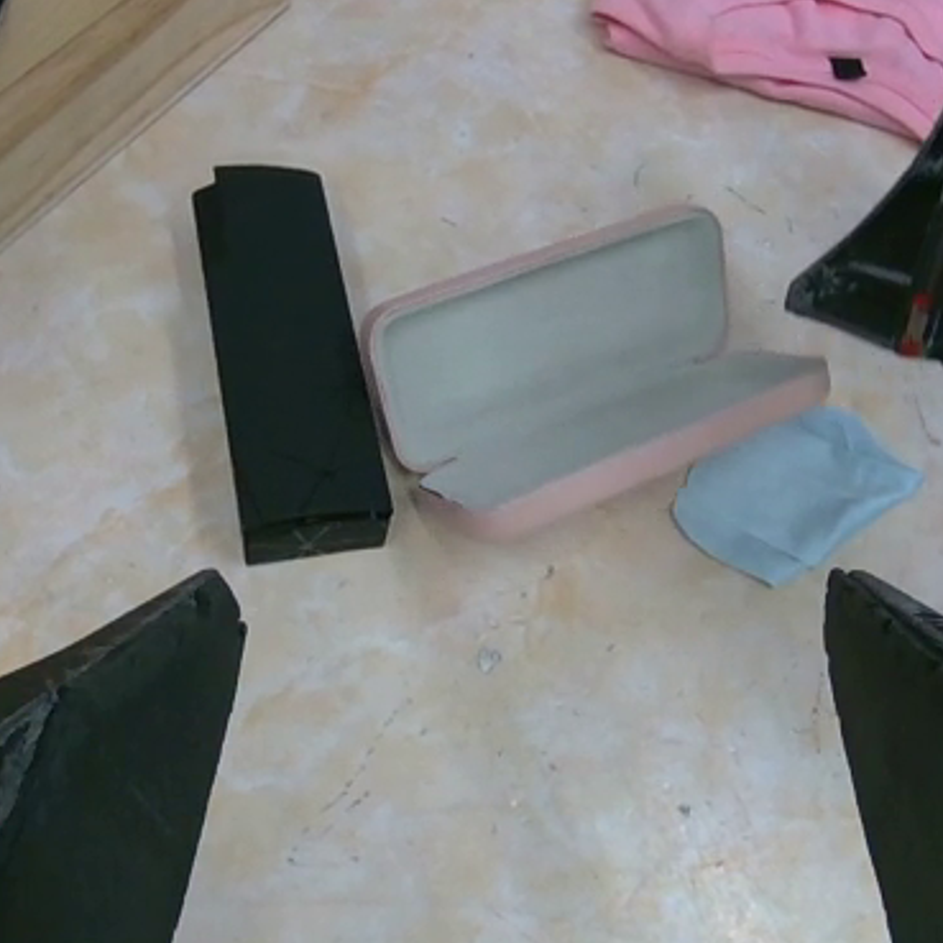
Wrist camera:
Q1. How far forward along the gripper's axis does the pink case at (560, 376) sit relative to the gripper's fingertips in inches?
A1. 8.5 inches

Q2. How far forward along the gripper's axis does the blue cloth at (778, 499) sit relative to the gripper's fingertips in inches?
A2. 7.2 inches

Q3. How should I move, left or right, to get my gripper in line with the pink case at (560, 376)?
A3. right

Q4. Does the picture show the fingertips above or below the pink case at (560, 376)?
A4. below

